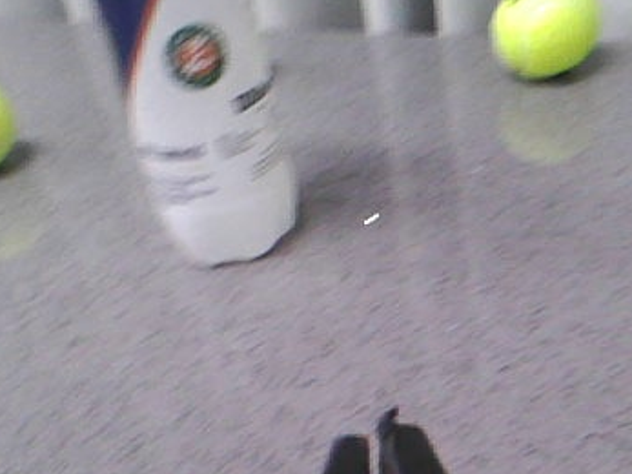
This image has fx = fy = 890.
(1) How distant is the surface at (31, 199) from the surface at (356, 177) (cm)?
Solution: 21.5 cm
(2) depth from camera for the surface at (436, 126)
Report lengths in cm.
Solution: 56.1 cm
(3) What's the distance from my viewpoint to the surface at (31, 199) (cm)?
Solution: 58.7 cm
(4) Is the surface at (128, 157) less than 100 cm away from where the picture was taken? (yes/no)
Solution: yes
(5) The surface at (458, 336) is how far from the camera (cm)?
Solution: 37.8 cm
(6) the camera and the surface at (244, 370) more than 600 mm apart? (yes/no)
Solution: no
